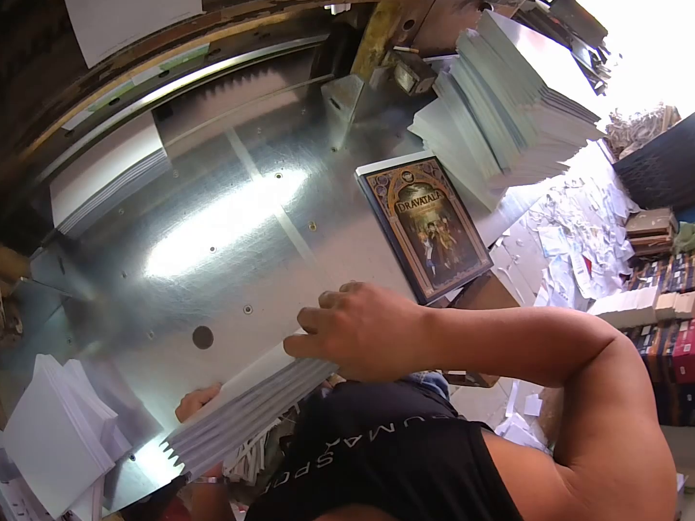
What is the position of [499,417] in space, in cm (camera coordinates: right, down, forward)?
(75.8, 80.4, 122.9)

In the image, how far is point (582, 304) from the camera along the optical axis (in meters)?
1.489

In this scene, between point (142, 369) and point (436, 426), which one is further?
point (142, 369)

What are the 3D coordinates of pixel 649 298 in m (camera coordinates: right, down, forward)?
(1.614, 0.199, 0.971)

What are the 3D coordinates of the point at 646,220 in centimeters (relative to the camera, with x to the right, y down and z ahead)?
(242.1, -35.7, 149.0)

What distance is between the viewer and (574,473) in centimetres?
11.4

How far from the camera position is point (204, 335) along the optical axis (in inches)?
18.88

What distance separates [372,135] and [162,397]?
0.728m

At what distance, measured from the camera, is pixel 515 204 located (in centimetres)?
69.7

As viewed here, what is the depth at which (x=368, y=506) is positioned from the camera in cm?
16.1

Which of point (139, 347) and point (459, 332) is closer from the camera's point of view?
point (459, 332)

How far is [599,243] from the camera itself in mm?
1657

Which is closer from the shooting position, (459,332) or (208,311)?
(459,332)

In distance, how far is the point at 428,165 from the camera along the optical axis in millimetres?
649

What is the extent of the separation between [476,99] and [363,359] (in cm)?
58.4

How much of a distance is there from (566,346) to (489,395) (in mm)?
1254

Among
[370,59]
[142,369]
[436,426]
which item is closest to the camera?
[436,426]

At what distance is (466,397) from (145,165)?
1.408 meters

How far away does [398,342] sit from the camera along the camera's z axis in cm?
25.5

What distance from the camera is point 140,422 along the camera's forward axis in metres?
0.392

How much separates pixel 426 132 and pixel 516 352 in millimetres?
565

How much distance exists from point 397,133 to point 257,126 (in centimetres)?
33.7

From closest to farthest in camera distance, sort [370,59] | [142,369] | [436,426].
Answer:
[436,426]
[142,369]
[370,59]
